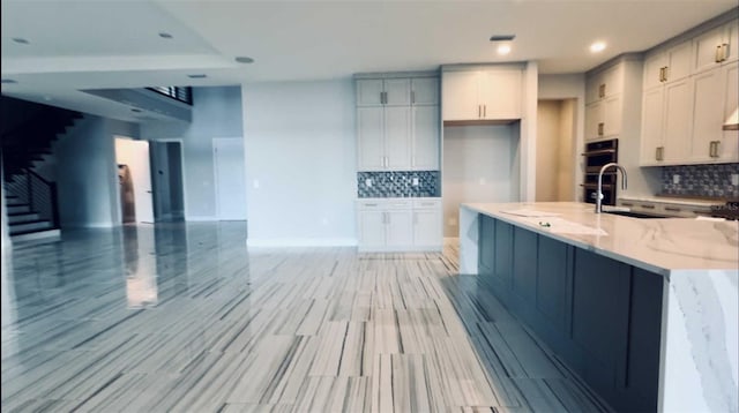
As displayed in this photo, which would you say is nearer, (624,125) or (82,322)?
(82,322)

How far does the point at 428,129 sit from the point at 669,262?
4483mm

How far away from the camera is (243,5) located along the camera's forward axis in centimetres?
335

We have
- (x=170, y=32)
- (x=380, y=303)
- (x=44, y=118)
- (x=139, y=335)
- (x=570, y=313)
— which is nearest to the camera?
(x=570, y=313)

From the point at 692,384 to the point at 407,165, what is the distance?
15.0 ft

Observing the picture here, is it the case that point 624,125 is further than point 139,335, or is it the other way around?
point 624,125

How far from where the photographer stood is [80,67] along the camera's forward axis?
5141 mm

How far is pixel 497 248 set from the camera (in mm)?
3646

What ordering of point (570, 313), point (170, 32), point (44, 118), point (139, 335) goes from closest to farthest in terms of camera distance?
point (570, 313), point (139, 335), point (170, 32), point (44, 118)

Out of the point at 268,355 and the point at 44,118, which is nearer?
the point at 268,355

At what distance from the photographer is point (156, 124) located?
31.8ft

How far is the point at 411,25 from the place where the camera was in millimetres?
3846

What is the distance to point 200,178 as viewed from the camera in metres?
9.77

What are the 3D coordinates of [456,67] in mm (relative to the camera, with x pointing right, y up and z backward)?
(1219, 1946, -5180)

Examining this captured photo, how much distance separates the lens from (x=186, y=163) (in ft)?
32.0

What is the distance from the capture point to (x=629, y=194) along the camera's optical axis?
4.99m

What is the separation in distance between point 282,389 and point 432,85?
467 cm

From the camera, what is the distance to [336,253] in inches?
221

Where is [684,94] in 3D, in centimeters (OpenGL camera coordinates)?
(352, 126, -415)

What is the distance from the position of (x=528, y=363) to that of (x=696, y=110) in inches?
144

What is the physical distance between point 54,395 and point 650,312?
10.0ft

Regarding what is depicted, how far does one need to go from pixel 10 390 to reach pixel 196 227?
6814 millimetres

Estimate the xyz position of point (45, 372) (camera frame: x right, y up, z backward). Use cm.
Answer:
(-200, -102, -229)
